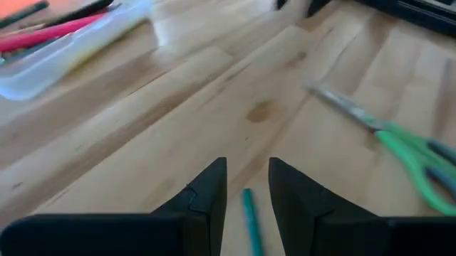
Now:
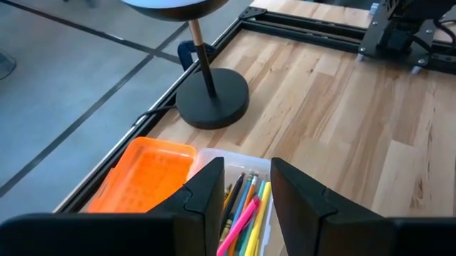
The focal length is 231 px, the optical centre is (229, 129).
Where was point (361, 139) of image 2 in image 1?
[259, 19]
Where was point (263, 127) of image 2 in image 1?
out of view
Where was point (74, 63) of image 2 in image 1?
out of view
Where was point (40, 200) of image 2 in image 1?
out of view
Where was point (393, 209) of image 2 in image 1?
[263, 65]
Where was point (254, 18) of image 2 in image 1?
out of view
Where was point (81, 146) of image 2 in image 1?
out of view
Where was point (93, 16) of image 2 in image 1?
out of view
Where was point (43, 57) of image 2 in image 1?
out of view
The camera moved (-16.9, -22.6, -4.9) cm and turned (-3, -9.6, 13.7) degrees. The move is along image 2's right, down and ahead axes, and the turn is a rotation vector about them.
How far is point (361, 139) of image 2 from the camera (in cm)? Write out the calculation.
In image 1: (259, 19)
Lens distortion: small
With the camera's turn undone = (259, 19) rotated by (3, 9.6, -13.7) degrees = (270, -8)
Parallax in y = -8 − 139 = -147 px
Pixels from centre = -8 − 129 = -137 px
Depth = (focal length × move down − pixels from centre × move ahead) ÷ parallax = (231 × (-22.6) − (-137) × (-4.9)) ÷ (-147) = (-5220.6 − 671.3) ÷ (-147) = -5891.9 ÷ (-147) = 40.1 cm
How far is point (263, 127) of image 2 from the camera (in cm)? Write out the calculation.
In image 1: out of view, so can't triangulate
Depth ≈ 44.4 cm
